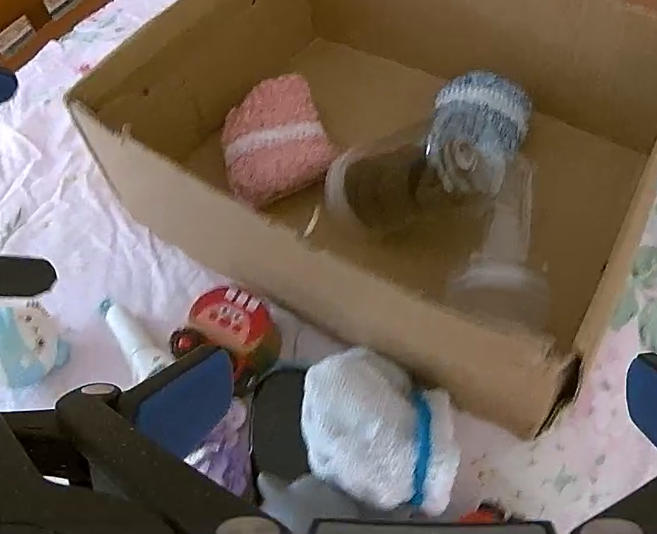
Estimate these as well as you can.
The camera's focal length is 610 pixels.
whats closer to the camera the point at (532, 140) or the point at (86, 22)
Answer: The point at (532, 140).
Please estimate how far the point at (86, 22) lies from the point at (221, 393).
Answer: 54.2 centimetres.
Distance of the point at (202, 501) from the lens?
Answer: 6.7 centimetres.
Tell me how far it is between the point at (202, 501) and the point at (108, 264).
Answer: 33.6 centimetres.
